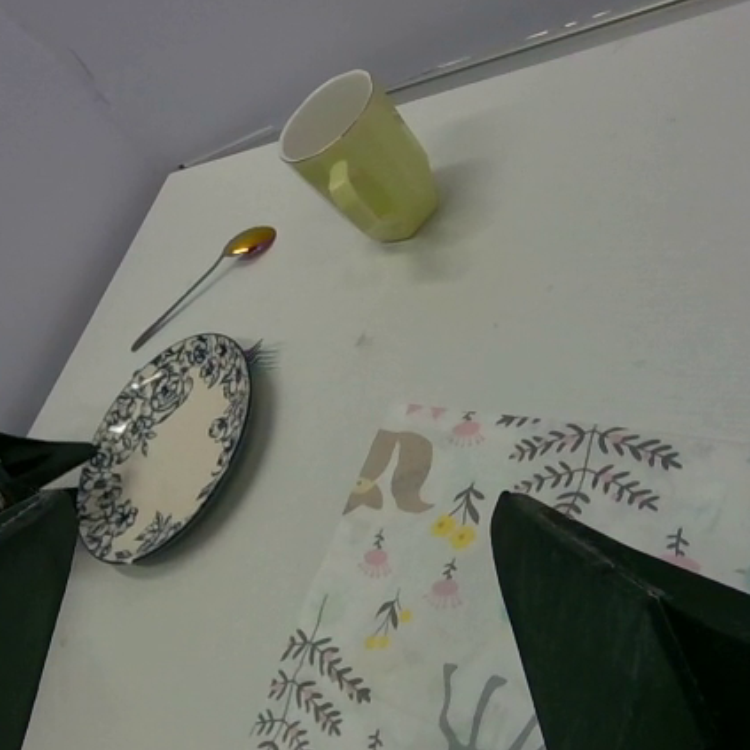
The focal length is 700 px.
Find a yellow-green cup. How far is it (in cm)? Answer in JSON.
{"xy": [350, 144], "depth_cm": 46.6}
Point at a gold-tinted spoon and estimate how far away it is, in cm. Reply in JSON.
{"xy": [252, 242], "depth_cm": 68.5}
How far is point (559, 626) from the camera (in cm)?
11.1
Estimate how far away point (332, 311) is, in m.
0.565
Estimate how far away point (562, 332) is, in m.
0.407
